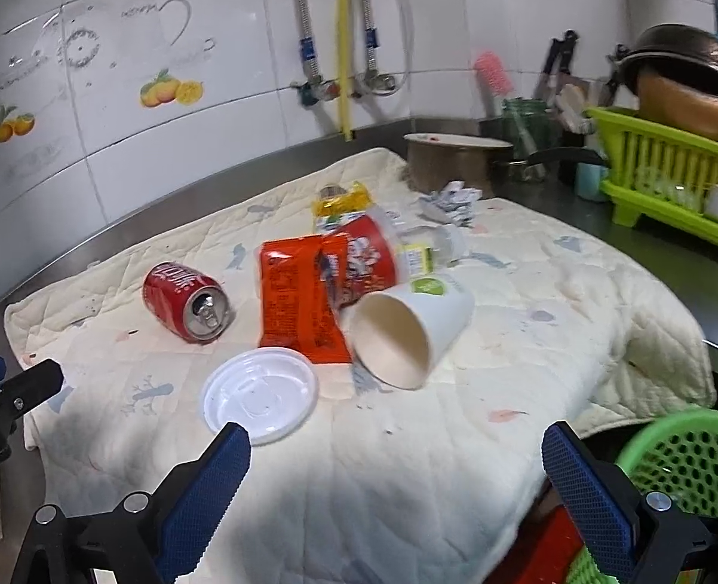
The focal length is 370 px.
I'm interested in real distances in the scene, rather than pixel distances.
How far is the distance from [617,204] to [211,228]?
62.8cm

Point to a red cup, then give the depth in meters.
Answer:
(364, 260), 0.328 meters

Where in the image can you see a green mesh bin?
(717, 491)

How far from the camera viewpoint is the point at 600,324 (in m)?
0.28

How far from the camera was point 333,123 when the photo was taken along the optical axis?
0.65m

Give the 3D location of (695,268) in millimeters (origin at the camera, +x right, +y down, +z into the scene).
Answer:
(453, -45, 343)

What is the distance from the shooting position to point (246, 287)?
430 millimetres

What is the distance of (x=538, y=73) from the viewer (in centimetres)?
68.1

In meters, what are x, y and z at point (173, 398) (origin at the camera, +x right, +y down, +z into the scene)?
(-0.167, 0.091, 0.288)

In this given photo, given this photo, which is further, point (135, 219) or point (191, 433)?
point (135, 219)

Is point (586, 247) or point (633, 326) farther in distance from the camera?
point (586, 247)

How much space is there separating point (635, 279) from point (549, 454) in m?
0.34

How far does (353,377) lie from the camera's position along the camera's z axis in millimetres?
282

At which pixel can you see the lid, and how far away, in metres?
(260, 392), 0.280 metres

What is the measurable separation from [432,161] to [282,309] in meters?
0.39

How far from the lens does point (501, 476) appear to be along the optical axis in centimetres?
19.2

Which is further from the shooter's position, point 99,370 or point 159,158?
point 159,158

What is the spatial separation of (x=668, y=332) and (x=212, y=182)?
61.9 cm

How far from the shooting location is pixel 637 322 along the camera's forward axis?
0.30 m

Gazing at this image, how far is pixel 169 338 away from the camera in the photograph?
1.205ft
